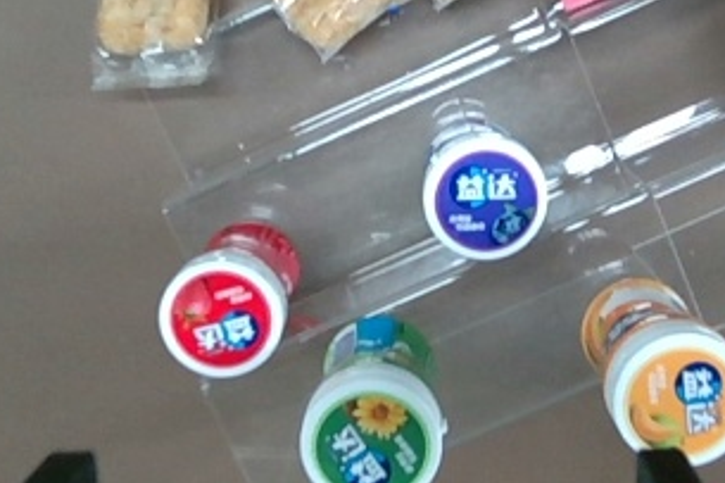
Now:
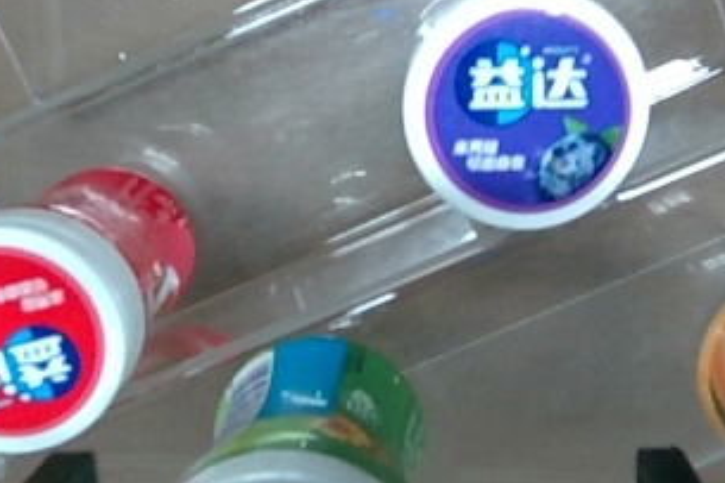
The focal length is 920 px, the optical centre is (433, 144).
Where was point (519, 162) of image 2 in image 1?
[482, 226]
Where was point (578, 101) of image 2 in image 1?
[511, 195]
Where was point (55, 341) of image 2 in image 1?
[246, 318]
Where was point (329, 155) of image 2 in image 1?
[375, 212]
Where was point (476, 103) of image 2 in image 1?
[460, 197]
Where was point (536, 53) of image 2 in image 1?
[490, 172]
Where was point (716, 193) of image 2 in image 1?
[624, 228]
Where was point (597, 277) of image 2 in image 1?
[547, 284]
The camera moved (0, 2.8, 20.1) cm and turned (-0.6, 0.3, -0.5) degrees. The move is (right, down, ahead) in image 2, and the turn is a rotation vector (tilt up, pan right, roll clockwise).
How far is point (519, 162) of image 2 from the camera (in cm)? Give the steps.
Same point in image 1: (482, 226)
Lens distortion: small
Corrected for the turn = (482, 226) rotated by (0.6, -0.3, 0.5) degrees = (476, 217)
Parallax in y = 217 − 162 = 55 px
Pixels from centre = 217 − 144 = 73 px
Depth = (focal length × move down − pixels from centre × move ahead) / parallax = (920 × 2.8 − 73 × 20.1) / 55 = (2576 − 1467.3) / 55 = 1108.7 / 55 = 20.2 cm
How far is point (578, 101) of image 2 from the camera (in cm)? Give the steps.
Same point in image 1: (511, 195)
Lens distortion: small
Corrected for the turn = (511, 195) rotated by (0.6, -0.3, 0.5) degrees = (506, 186)
Parallax in y = 186 − 101 = 85 px
Pixels from centre = 186 − 144 = 42 px
Depth = (focal length × move down − pixels from centre × move ahead) / parallax = (920 × 2.8 − 42 × 20.1) / 85 = (2576 − 844.2) / 85 = 1731.8 / 85 = 20.4 cm
